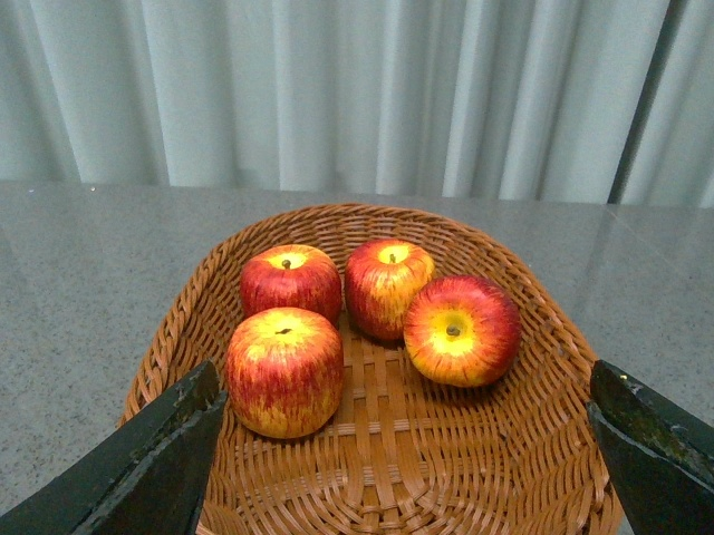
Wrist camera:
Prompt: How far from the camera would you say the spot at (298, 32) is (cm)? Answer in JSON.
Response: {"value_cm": 55.6}

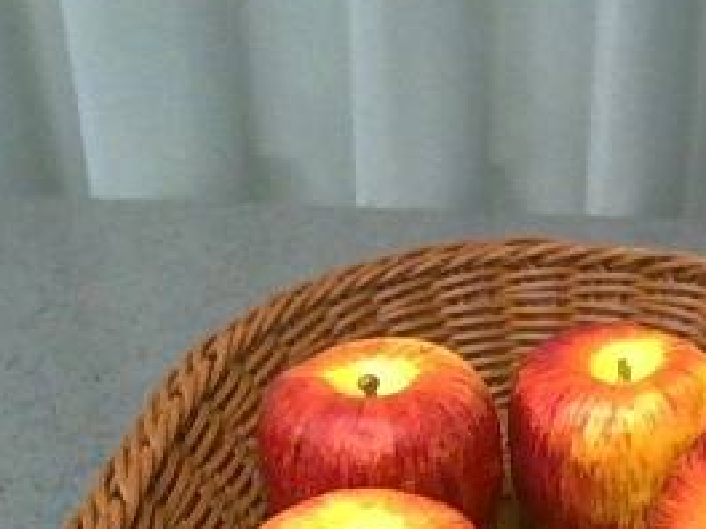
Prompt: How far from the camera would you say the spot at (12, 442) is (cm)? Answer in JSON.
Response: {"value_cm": 44.1}

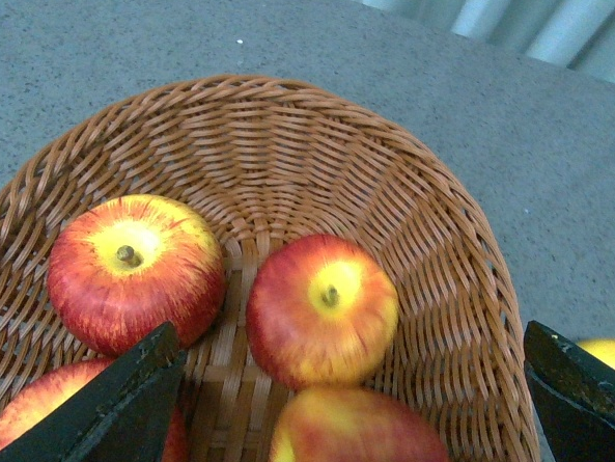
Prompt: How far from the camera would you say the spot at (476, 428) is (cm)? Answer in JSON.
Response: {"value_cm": 17.8}

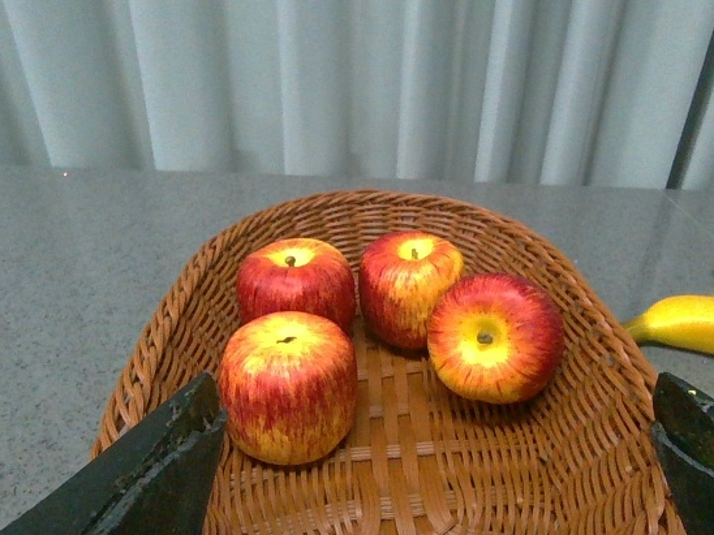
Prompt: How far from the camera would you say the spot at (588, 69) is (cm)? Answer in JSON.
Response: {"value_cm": 58.6}

